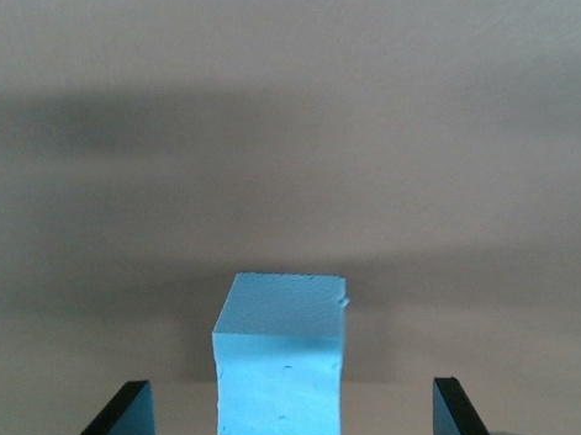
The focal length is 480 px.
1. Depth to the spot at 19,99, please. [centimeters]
24.9 cm.
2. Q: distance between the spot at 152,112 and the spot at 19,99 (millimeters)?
69 mm.
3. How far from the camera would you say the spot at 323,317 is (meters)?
0.223 m.
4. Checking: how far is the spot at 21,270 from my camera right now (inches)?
11.2 in.
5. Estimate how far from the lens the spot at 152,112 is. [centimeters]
24.2 cm.
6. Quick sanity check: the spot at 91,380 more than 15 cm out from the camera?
Yes.
